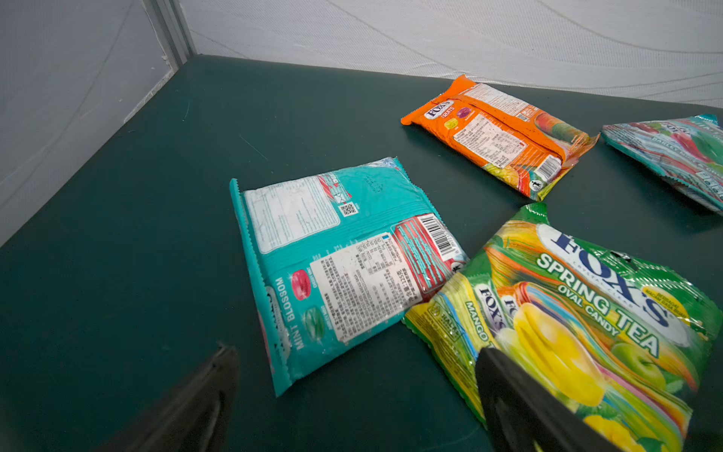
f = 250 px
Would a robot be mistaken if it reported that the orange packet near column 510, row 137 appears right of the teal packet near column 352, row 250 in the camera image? no
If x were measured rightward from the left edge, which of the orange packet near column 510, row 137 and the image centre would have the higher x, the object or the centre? the object
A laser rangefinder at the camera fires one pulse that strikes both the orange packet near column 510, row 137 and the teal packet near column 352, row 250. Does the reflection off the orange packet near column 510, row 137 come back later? yes
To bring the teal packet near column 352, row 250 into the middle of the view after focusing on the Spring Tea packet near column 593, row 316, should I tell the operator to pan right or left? left
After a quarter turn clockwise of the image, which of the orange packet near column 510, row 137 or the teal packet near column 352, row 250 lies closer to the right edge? the orange packet
